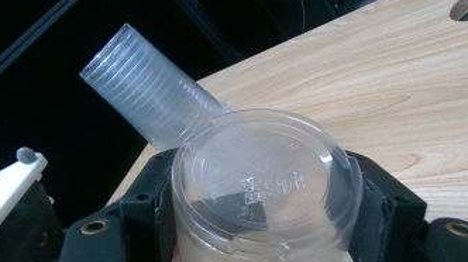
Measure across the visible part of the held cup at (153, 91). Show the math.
Real span ≈ 5.1 cm
Edges: (127, 120), (176, 67)
Span in pixels = √((176 - 127)² + (120 - 67)²) = 72 px
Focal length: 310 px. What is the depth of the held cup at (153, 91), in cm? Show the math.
Depth = focal length × real span / span in pixels = 310 × 5.1 / 72 = 22.0 cm
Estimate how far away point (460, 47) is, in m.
0.244
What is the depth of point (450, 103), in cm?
21.8
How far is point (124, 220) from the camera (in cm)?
7.6
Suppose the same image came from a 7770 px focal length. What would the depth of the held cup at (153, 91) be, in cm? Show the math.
Depth = focal length × real span / span in pixels = 7770 × 5.1 / 72 = 550.4 cm
